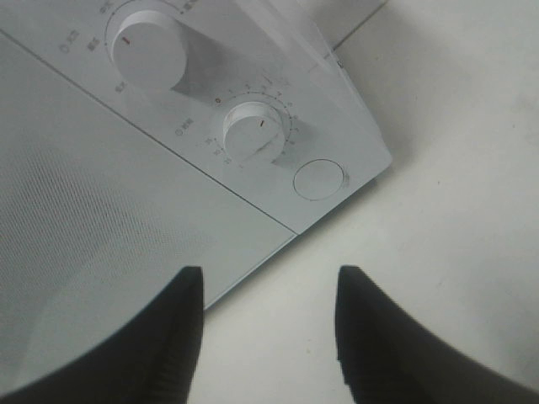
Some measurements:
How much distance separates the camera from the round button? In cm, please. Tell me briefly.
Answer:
The depth is 28.8 cm.
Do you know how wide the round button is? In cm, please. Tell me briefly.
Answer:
Maybe 3.5 cm.
